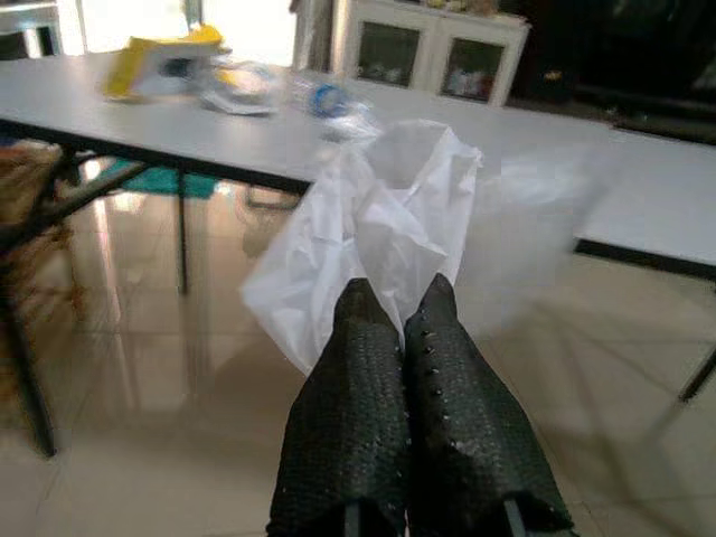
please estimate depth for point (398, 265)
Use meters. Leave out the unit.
0.090

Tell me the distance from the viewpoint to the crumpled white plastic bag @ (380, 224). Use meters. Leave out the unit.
0.099

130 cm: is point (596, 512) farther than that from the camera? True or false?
False

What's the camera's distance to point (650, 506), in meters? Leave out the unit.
0.920

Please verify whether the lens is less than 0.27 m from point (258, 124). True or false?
False

